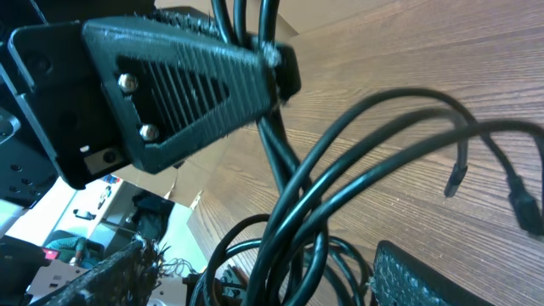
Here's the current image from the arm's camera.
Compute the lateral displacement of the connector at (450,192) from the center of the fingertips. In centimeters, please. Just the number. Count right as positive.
23.6
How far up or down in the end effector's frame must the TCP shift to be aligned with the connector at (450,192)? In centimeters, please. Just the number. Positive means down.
12.6
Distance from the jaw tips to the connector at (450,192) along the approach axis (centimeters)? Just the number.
23.4
